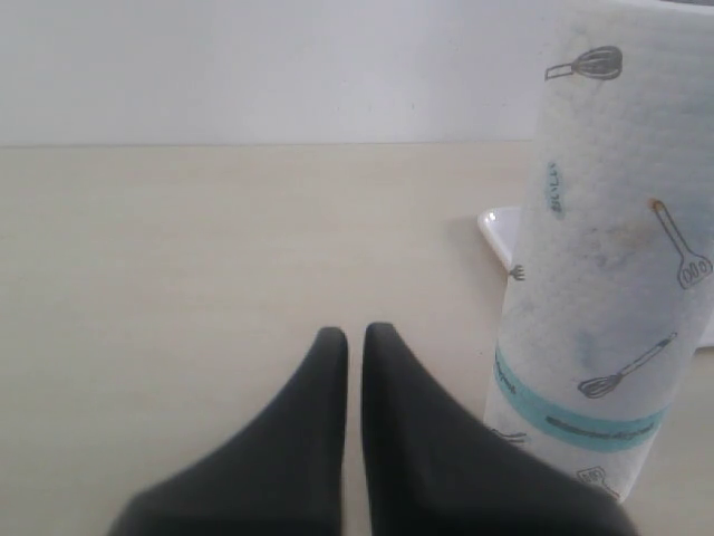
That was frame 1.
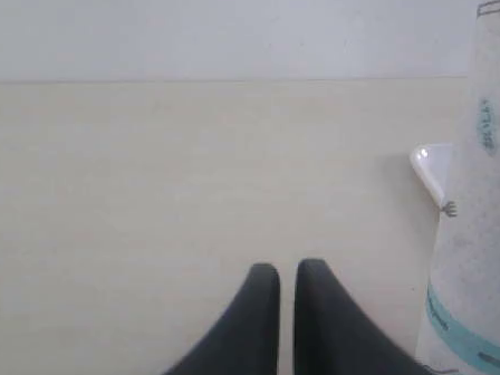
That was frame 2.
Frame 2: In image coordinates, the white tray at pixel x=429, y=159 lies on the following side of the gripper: right.
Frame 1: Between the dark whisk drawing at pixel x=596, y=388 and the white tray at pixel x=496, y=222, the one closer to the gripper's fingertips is the dark whisk drawing.
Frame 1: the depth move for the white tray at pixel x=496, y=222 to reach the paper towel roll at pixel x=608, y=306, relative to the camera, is closer
